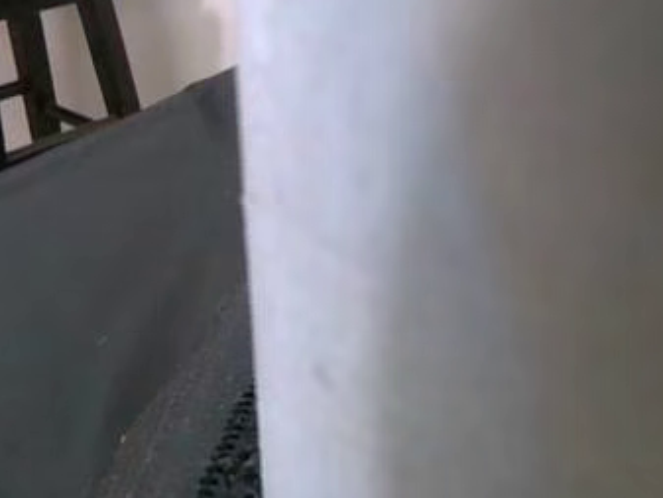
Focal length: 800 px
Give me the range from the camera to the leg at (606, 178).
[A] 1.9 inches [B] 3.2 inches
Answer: A
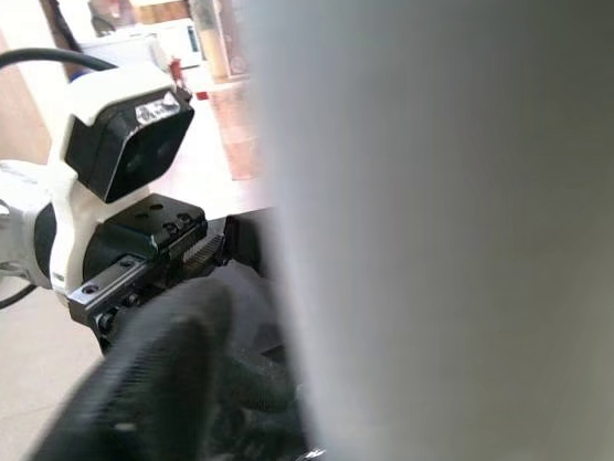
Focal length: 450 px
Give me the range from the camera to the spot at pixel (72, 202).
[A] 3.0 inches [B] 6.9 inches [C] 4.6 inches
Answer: B
